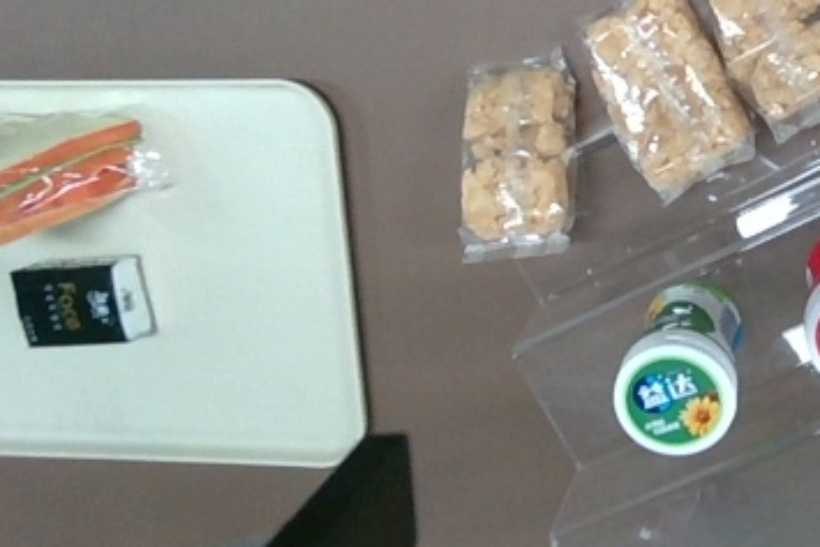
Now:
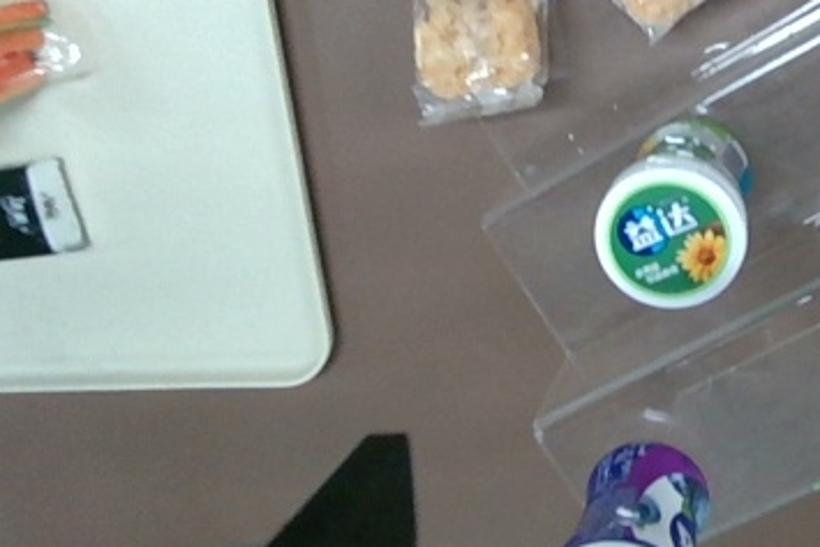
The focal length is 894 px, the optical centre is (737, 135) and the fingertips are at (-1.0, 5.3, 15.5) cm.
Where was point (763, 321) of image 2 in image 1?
[746, 463]
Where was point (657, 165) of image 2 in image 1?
[666, 341]
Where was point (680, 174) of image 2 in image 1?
[685, 350]
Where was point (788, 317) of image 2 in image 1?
[767, 460]
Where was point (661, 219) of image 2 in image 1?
[668, 385]
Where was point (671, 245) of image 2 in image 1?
[674, 406]
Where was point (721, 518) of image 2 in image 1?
out of view
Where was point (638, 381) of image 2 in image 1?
[640, 505]
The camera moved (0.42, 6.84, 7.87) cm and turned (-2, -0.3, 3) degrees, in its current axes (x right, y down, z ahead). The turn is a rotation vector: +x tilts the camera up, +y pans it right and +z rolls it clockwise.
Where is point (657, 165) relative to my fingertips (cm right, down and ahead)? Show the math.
Same point in image 1: (666, 341)
Lens distortion: small
Corrected for the turn = (666, 341) rotated by (2, 0.3, -3) degrees = (681, 312)
Parallax in y = 312 − 165 = 147 px
Pixels from centre = 312 − 135 = 177 px
Depth = (focal length × move down − pixels from centre × move ahead) / parallax = (894 × 6.84 − 177 × 7.87) / 147 = (6114.96 − 1392.99) / 147 = 4721.97 / 147 = 32.1 cm
Right of the camera = (x − centre x) × depth / focal length = (657 − 737) × 32.1 / 894 = -2.9 cm
Down from the camera = (y − centre y) × depth / focal length = (165 − 135) × 32.1 / 894 = 1.1 cm
From the fingertips = (right, down, depth) − fingertips = (-2.9, 1.1, 32.1) − (-1.0, 5.3, 15.5) = (-1.9, -4.2, 16.6) cm
Would the fingertips close on that exact spot? no
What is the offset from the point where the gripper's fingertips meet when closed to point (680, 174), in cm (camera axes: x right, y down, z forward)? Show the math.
Same point in image 1: (685, 350)
Lens distortion: small
Corrected for the turn = (685, 350) rotated by (2, 0.3, -3) degrees = (700, 319)
Parallax in y = 319 − 174 = 145 px
Pixels from centre = 319 − 135 = 184 px
Depth = (focal length × move down − pixels from centre × move ahead) / parallax = (894 × 6.84 − 184 × 7.87) / 145 = (6114.96 − 1448.08) / 145 = 4666.88 / 145 = 32.2 cm
Right of the camera = (x − centre x) × depth / focal length = (680 − 737) × 32.2 / 894 = -2.1 cm
Down from the camera = (y − centre y) × depth / focal length = (174 − 135) × 32.2 / 894 = 1.4 cm
From the fingertips = (right, down, depth) − fingertips = (-2.1, 1.4, 32.2) − (-1.0, 5.3, 15.5) = (-1.1, -3.9, 16.7) cm
Would the fingertips close on that exact spot? no
